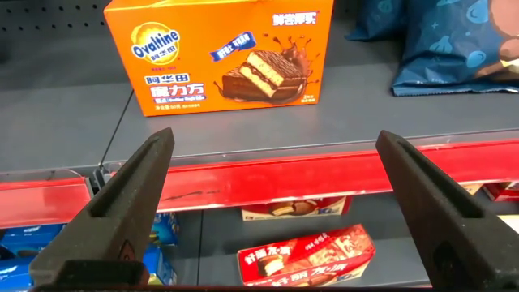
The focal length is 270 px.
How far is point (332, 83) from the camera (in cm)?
29.1
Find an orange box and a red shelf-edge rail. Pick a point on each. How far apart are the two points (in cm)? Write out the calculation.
Orange box: at (220, 55), depth ≈ 22.2 cm
Red shelf-edge rail: at (44, 202), depth ≈ 21.7 cm
Gap in the image plane ≈ 19.1 cm
Depth gap = 22.2 - 21.7 = 0.5 cm
Total distance = √(gap in the image plane² + depth gap²) = √(19.1² + 0.5²) = 19.1 cm
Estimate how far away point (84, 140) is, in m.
0.241
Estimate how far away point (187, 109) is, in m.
0.256
